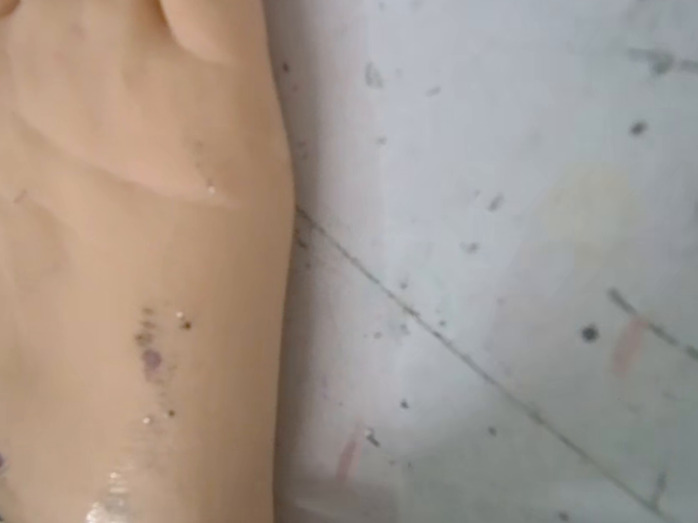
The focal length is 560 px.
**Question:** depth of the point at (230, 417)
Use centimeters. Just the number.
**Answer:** 8.8

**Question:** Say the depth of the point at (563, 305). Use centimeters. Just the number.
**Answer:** 7.8

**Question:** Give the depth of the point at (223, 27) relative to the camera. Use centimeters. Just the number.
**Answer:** 7.9

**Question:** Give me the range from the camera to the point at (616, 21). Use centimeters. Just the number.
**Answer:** 6.9

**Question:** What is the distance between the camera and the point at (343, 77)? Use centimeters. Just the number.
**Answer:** 8.6

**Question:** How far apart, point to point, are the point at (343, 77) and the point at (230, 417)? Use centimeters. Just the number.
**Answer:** 5.2

